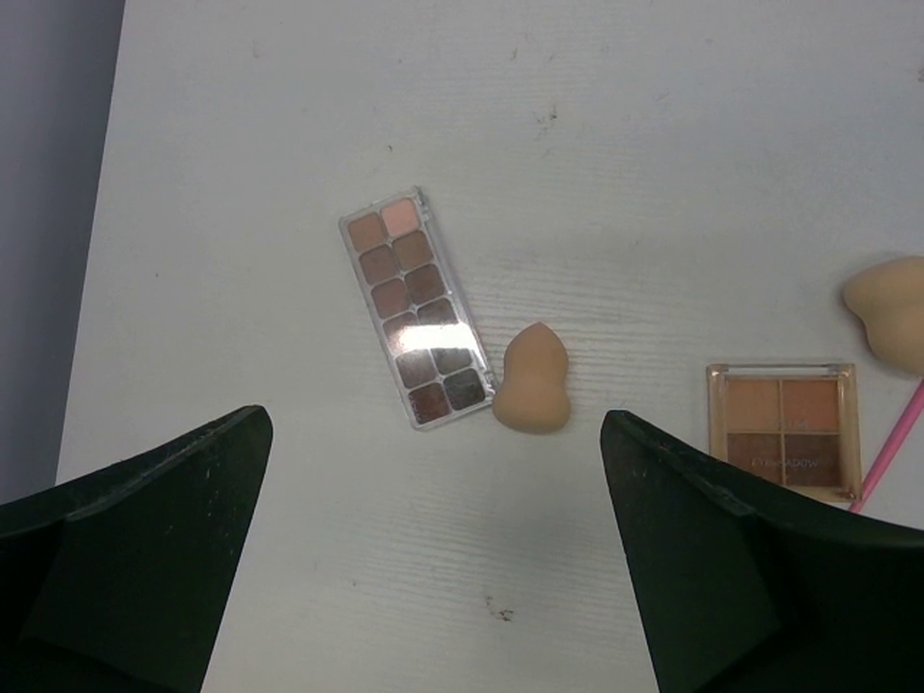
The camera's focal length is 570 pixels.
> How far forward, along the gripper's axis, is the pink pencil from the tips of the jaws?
Approximately 5.7 cm.
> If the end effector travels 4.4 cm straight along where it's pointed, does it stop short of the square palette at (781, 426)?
Yep.
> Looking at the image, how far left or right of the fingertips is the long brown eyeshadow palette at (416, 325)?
Left 1.7 cm.
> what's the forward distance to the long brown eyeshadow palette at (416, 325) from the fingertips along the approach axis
Approximately 13.0 cm.
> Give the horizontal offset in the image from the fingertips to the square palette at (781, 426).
Right 16.6 cm.
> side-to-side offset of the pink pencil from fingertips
Right 21.5 cm.
